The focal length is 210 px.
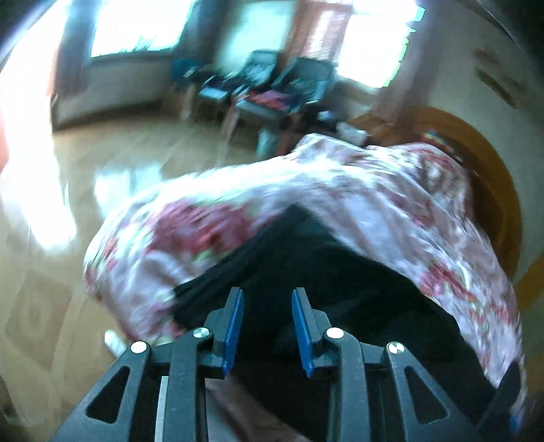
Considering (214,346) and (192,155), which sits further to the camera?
(192,155)

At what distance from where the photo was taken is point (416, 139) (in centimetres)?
127.3

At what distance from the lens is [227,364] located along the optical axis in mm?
68

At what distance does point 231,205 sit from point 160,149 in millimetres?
1603

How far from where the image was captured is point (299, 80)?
1.621 m

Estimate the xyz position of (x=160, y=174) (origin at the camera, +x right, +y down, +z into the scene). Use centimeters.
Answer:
(-70.7, -41.5, 121.2)

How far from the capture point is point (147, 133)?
5.354ft

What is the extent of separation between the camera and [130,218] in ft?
0.821

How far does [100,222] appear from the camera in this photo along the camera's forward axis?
0.781 metres

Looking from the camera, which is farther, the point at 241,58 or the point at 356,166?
the point at 241,58

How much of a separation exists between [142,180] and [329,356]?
54.34 inches

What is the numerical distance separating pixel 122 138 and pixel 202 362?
215.0 centimetres

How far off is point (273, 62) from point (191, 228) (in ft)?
7.672

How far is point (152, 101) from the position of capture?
7.253ft

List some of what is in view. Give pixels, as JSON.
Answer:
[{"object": "black pants", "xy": [323, 272]}, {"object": "curved wooden headboard", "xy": [503, 204]}]

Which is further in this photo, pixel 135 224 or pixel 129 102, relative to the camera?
pixel 129 102

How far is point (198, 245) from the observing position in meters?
0.232

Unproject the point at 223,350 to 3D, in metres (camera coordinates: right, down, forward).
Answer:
(-0.017, 0.043, 0.071)
